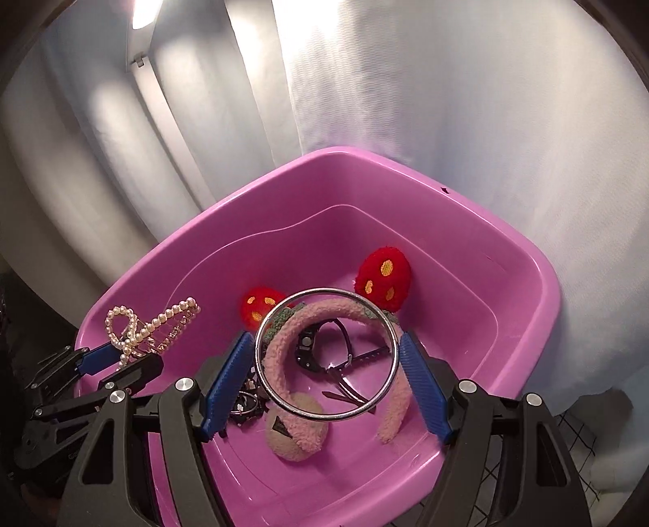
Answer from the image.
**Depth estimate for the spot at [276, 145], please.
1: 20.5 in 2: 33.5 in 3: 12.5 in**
3: 12.5 in

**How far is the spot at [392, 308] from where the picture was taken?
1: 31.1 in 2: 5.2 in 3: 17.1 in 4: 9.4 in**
4: 9.4 in

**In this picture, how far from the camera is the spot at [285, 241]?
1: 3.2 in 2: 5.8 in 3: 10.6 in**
3: 10.6 in

